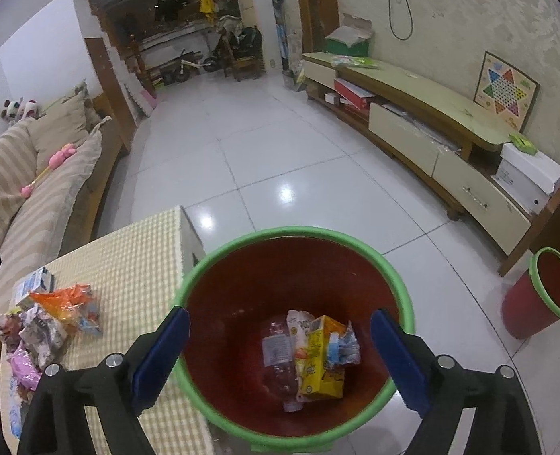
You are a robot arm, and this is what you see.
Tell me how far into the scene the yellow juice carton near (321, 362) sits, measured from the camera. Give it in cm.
I'd say 32.2 cm.
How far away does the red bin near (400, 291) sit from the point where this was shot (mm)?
The red bin near (400, 291) sits about 219 mm away.
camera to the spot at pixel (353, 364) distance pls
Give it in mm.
Around 320 mm.
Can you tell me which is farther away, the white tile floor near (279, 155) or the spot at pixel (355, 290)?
The white tile floor near (279, 155) sits farther back.
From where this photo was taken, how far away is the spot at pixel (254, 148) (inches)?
About 54.6 in from the camera.
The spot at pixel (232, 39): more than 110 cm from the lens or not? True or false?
true
